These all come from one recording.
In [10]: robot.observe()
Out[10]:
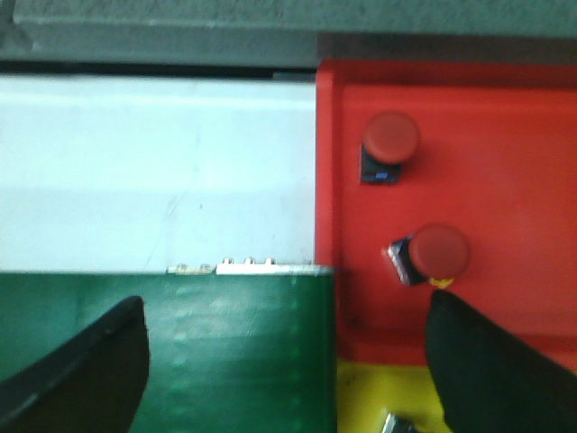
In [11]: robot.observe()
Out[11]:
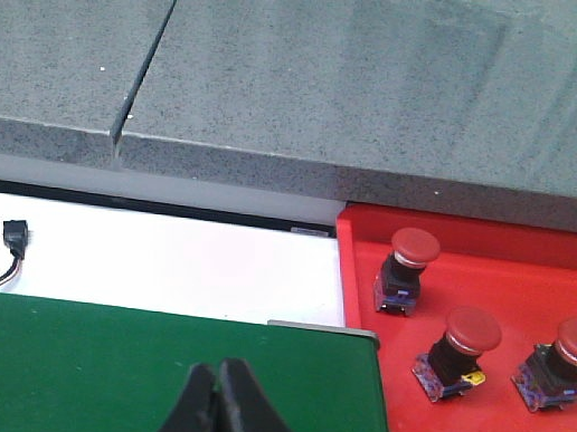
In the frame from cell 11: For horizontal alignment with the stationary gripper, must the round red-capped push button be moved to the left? Yes
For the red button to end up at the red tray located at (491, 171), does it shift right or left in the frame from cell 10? right
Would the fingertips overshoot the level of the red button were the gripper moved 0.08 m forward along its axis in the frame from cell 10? No
